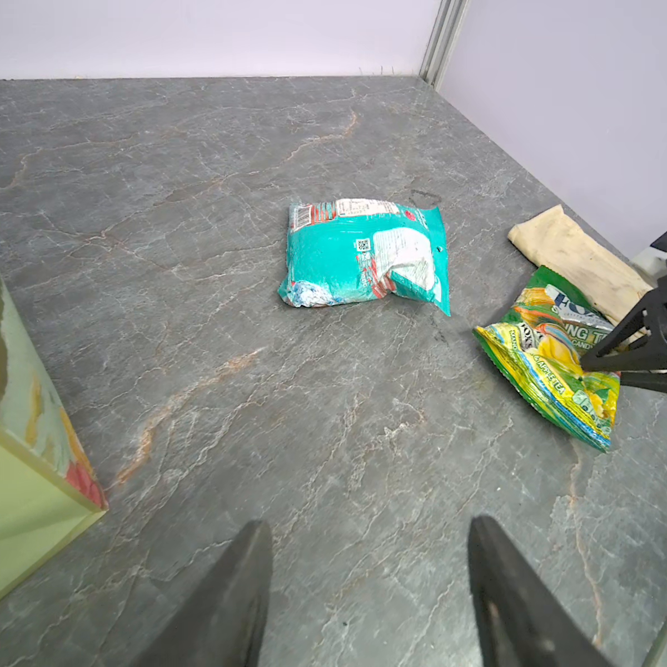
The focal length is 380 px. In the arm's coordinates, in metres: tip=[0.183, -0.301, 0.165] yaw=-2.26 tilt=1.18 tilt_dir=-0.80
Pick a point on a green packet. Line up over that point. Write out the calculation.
Green packet: pixel (550, 357)
Where the gripper would land: (289, 611)
Gap right in the image: about 0.199 m
Gap up in the image: about 0.168 m
Image right, in the arm's axes = (cos(yaw), sin(yaw)) = (cos(-2.26), sin(-2.26)) = (-0.636, -0.772)
Image up, in the arm's axes = (-sin(yaw), cos(yaw)) = (0.772, -0.636)
Move = gap right * image right + gap up * image up = 0.199 * (-0.636, -0.772) + 0.168 * (0.772, -0.636) = (0.003, -0.260) m
Target = tip + move = (0.183, -0.301) + (0.003, -0.260) = (0.186, -0.561) m
Distance to move = sqrt(0.003^2 + (-0.260)^2) = 0.260 m
Lined up before moving (within 0.02 m)? 0.260 >= 0.02, so no
